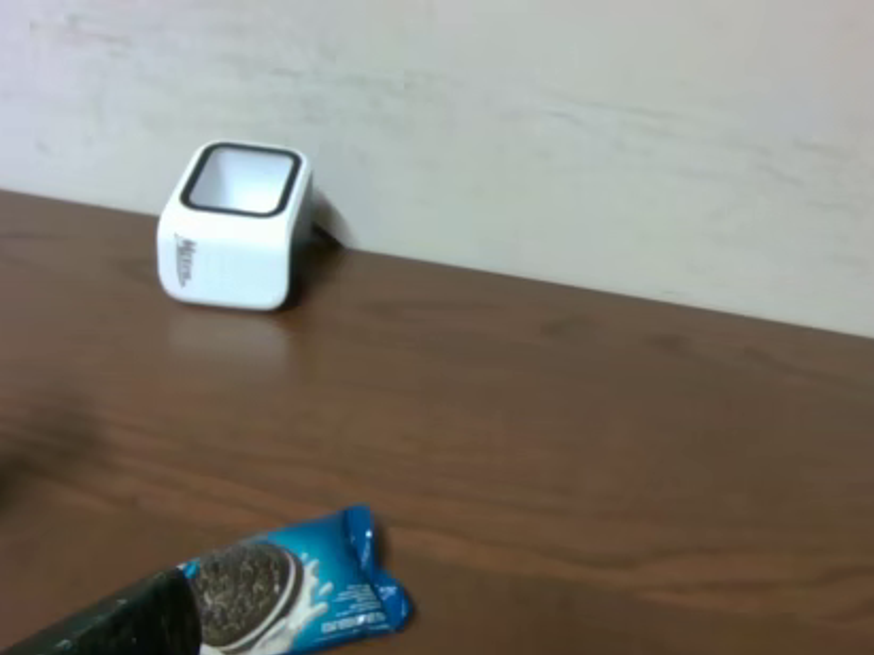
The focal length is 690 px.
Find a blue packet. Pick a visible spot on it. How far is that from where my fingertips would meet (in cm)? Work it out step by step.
Where the fingertips would meet: at (532, 633), depth ~ 9.5 cm
Blue packet: at (296, 594), depth ~ 25.6 cm
Ahead = object depth - fingertip depth = 25.6 - 9.5 = 16.1 cm
Right of the fingertips ~ -8.8 cm
Down from the fingertips ~ 4.5 cm
Total distance = sqrt(ahead**2 + right**2 + down**2) = sqrt(16.1**2 + (-8.8)**2 + 4.5**2) = 18.9 cm
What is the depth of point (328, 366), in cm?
44.4
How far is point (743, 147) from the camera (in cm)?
54.8
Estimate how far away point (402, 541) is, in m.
0.33
